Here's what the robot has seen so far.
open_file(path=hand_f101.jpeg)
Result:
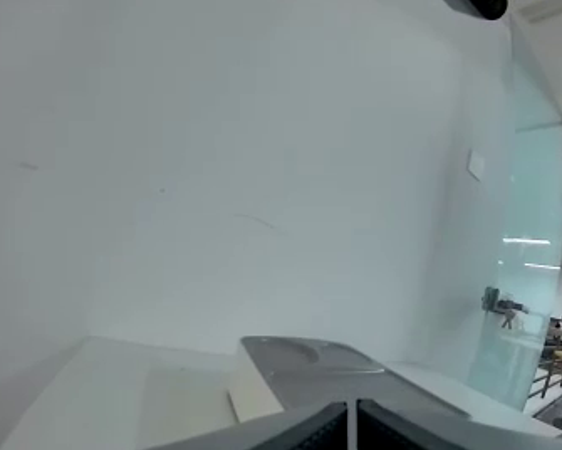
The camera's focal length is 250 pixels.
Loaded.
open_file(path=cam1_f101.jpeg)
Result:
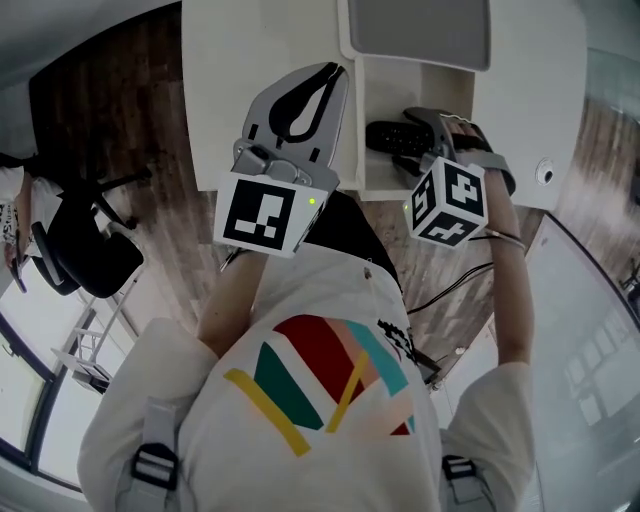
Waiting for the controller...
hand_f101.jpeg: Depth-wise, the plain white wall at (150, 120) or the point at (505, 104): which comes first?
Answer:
The plain white wall at (150, 120)
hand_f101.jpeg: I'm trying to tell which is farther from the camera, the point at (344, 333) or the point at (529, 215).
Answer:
The point at (529, 215)
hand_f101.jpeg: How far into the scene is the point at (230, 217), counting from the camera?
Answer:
47.4 centimeters
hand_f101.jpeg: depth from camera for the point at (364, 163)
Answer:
56.6 centimeters
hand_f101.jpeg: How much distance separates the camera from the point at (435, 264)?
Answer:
62.6 centimeters
